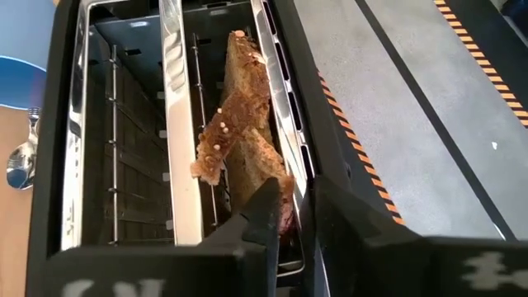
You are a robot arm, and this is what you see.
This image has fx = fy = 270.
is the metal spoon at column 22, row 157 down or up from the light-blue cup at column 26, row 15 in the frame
Down.
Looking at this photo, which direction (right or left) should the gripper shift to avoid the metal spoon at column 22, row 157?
Right.
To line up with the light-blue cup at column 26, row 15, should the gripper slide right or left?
Left.
